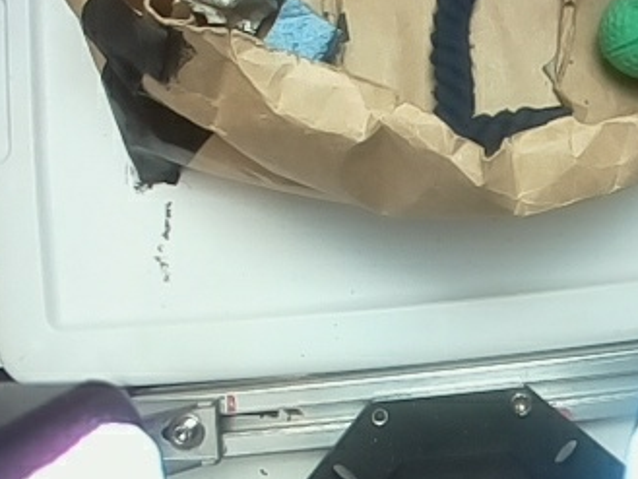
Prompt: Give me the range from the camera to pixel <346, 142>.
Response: It's 7.3 inches away.

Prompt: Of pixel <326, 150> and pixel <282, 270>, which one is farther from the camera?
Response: Pixel <282, 270> lies farther out.

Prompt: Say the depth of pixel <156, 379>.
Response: Roughly 11.8 inches.

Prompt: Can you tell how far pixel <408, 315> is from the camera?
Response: Pixel <408, 315> sits about 11.2 inches away.

